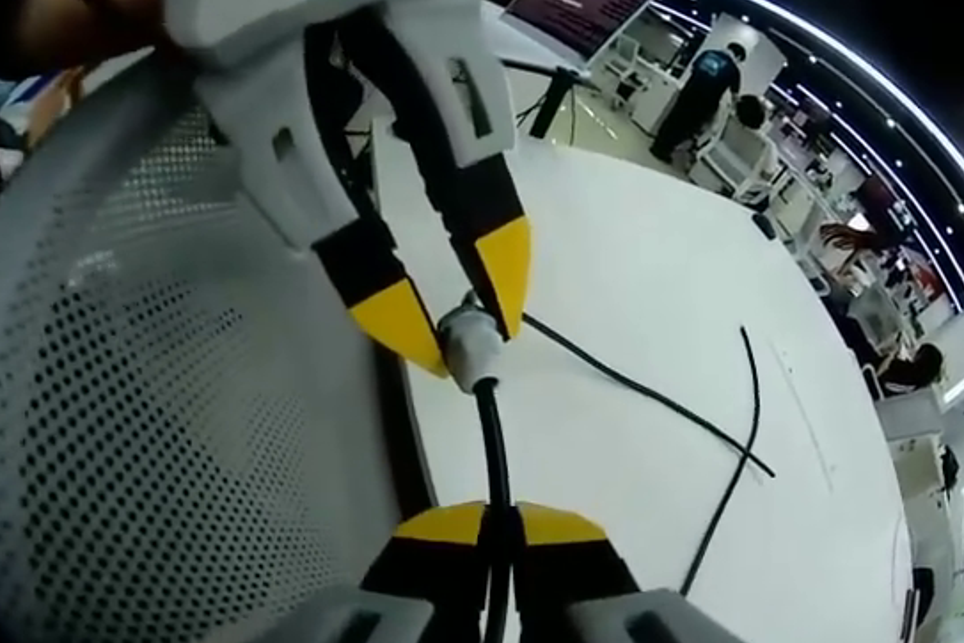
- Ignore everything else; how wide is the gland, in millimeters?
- 21 mm
